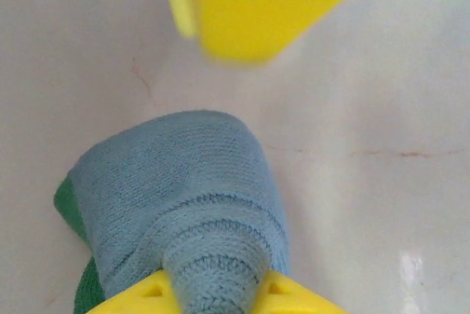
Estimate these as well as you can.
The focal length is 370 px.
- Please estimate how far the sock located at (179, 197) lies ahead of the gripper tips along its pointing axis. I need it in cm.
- 1.3 cm
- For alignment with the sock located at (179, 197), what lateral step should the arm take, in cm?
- Left 1.0 cm
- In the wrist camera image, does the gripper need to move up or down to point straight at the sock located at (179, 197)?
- Up
